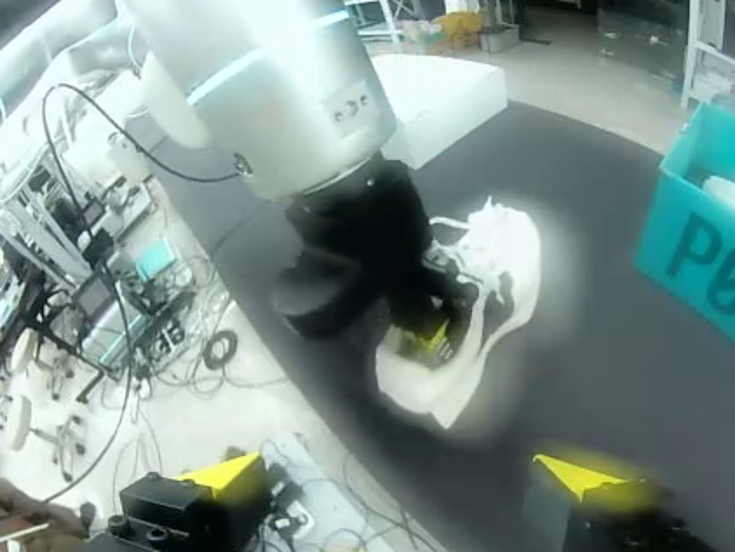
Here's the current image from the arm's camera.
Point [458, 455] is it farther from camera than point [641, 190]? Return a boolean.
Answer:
False
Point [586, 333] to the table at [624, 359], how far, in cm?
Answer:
5.5 cm.
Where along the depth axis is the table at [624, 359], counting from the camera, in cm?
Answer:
32.3 cm.
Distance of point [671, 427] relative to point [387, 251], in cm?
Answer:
34.3 cm.
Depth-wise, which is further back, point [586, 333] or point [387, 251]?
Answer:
Point [586, 333].
